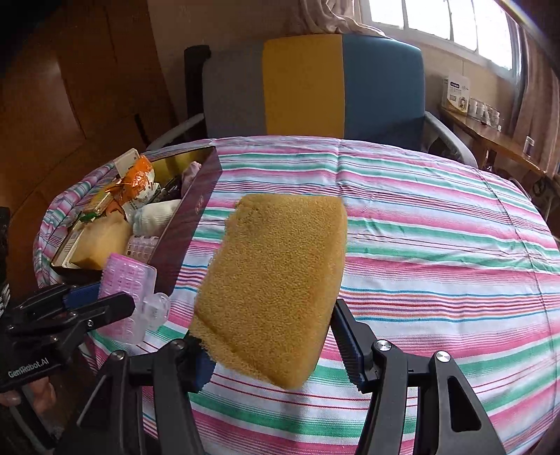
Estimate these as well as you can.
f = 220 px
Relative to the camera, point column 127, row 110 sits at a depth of 89 centimetres.
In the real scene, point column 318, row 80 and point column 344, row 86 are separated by 12 centimetres, point to point.
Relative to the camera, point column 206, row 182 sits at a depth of 30 centimetres.
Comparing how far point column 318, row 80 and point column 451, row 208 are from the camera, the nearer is point column 451, row 208.
